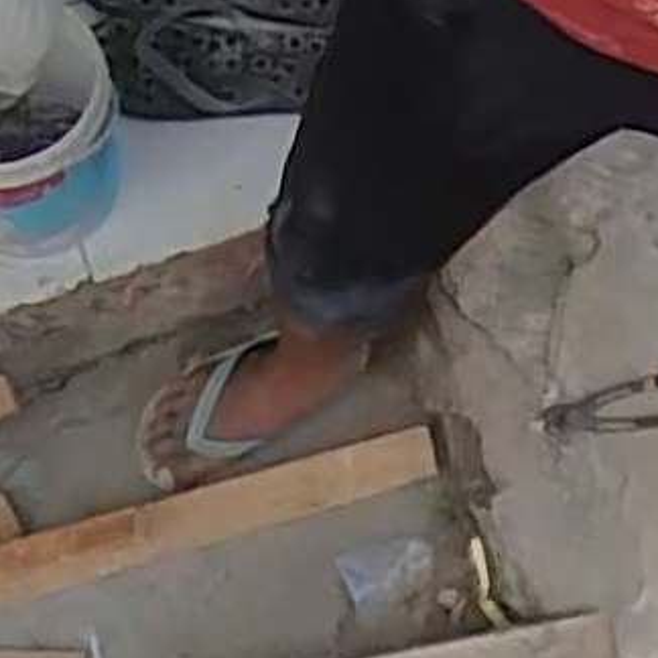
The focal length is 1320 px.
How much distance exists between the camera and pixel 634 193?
134.8cm

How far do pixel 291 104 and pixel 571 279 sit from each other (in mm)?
329

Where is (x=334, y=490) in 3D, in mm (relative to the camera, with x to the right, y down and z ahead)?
(5, 170, 1388)

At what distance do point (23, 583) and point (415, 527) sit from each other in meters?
0.410

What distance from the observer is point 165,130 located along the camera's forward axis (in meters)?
1.289

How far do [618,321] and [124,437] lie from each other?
1.718 ft

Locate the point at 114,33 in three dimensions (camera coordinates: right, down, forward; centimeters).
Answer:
(-21.3, -29.3, 130.1)

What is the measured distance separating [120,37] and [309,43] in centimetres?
19.0

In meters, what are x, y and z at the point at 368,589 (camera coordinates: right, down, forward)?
(0.040, 0.269, 1.361)

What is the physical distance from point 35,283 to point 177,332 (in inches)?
8.70

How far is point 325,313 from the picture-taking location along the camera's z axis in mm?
1041

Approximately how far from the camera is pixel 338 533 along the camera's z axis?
1.378 metres

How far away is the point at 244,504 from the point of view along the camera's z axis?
136.6 centimetres

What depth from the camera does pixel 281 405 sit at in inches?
53.82

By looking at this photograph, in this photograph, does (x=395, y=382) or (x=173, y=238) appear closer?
(x=173, y=238)

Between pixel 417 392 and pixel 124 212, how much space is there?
0.391 metres

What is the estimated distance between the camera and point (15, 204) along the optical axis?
1.130m

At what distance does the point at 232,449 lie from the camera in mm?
1383

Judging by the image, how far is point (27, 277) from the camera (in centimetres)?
123.5
